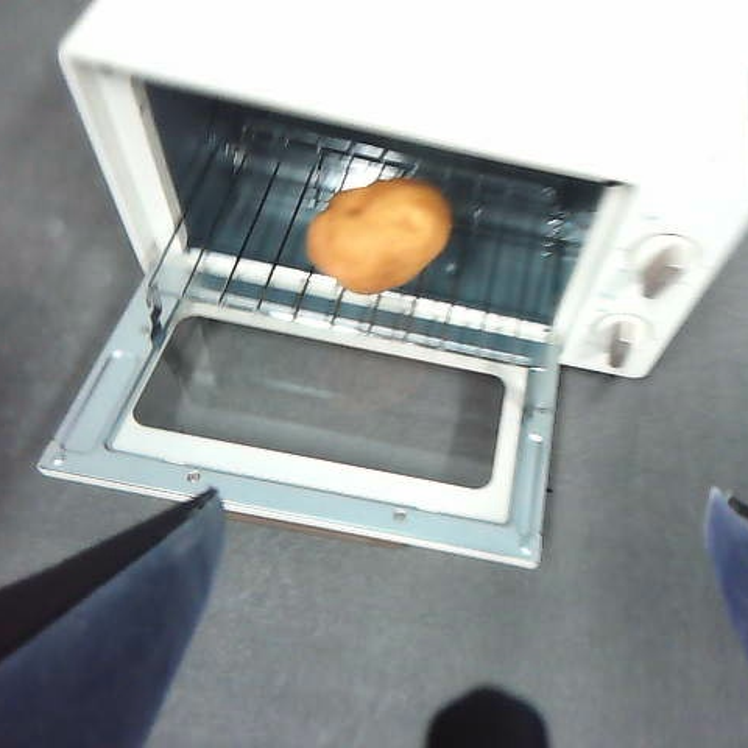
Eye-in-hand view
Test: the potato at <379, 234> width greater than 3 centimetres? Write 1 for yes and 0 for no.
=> 1
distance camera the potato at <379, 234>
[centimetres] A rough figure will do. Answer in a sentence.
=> The potato at <379, 234> lies at roughly 40 centimetres from the camera.
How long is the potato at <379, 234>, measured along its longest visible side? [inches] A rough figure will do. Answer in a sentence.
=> The span of the potato at <379, 234> along its longest direction is 4 inches.
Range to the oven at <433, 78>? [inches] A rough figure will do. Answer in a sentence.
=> Relative to the camera, the oven at <433, 78> sits at a depth of 14 inches.
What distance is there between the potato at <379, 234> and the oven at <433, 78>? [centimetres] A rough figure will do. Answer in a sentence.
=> The straight-line distance between the potato at <379, 234> and the oven at <433, 78> is 9 centimetres.
